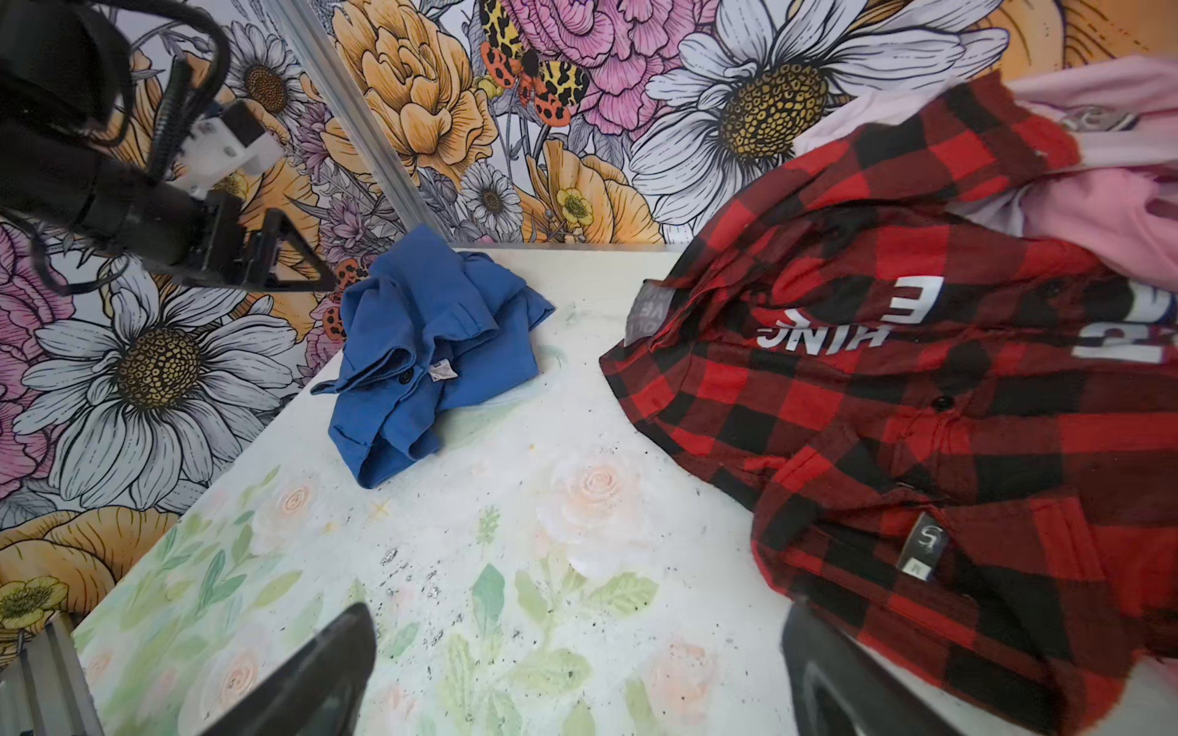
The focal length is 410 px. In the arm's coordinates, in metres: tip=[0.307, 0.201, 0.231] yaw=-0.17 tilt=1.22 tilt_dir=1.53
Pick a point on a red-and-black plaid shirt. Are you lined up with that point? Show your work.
Red-and-black plaid shirt: pixel (894, 415)
Where the gripper would land, going straight down: (692, 721)
Gap right in the picture ≈ 0.180 m
Gap up in the picture ≈ 0.161 m
Picture right, in the arm's axes = (cos(yaw), sin(yaw)) = (cos(-0.17), sin(-0.17)) = (0.986, -0.169)
Picture up, in the arm's axes = (-sin(yaw), cos(yaw)) = (0.169, 0.986)
Move = gap right × picture right + gap up × picture up = 0.180 × (0.986, -0.169) + 0.161 × (0.169, 0.986) = (0.205, 0.128) m
Goal = tip + move = (0.307, 0.201) + (0.205, 0.128) = (0.512, 0.329) m
Distance to move = √(0.205² + 0.128²) = 0.242 m
Lined up (within 0.02 m)? 0.242 ≥ 0.02, so no
